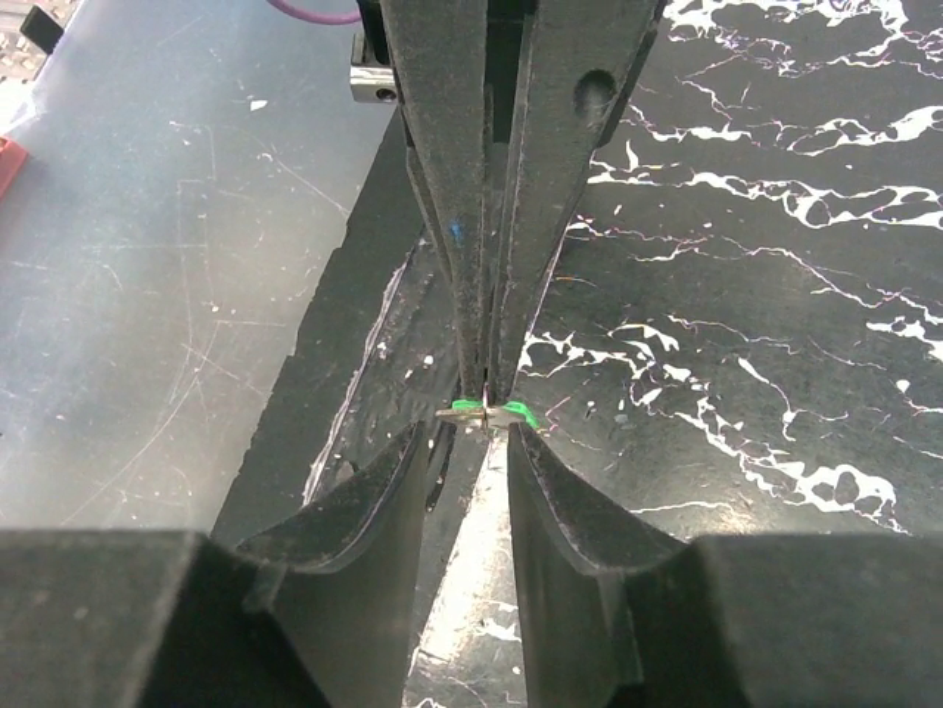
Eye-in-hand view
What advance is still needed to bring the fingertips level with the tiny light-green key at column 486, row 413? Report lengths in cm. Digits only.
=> 0.7
